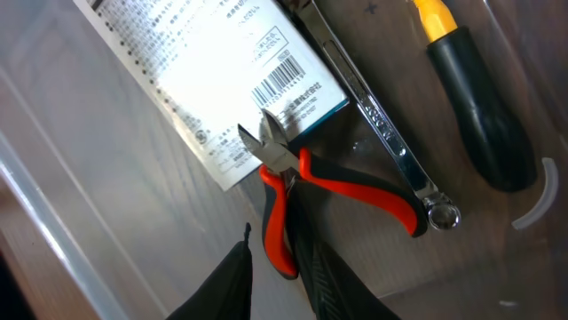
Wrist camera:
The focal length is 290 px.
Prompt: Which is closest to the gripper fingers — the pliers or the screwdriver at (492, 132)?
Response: pliers

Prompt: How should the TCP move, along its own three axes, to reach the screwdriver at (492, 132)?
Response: right 9.3 cm, up 2.9 cm and forward 4.9 cm

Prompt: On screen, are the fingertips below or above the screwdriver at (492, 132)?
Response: below

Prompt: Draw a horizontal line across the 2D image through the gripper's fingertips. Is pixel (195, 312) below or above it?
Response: below

